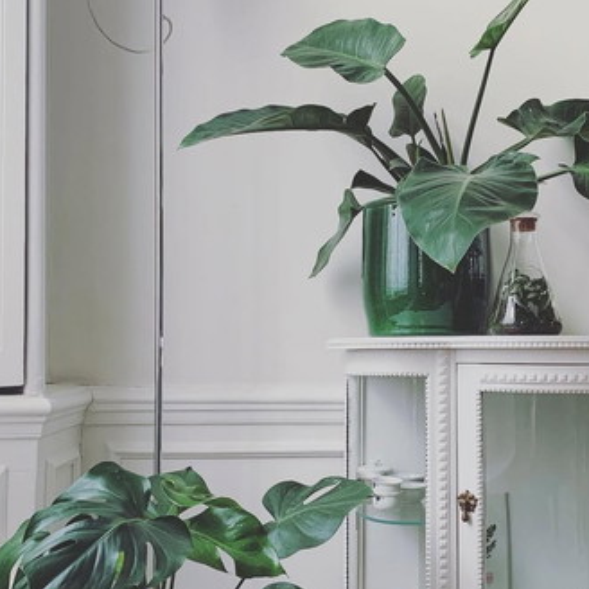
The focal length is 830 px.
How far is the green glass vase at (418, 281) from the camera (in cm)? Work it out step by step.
Endpoints: (383, 200), (383, 336)
Real size: about 26.5 cm
Size in the image = 336 - 200 = 136 px
Distance = focal length * real size / size in the image = 830 * 26.5 / 136 = 161.7 cm
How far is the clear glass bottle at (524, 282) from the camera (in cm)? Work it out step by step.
Endpoints: (525, 216), (524, 335)
Real size: about 23.3 cm
Size in the image = sqrt((525 - 524)^2 + (335 - 216)^2) = 119 px
Distance = focal length * real size / size in the image = 830 * 23.3 / 119 = 162.5 cm
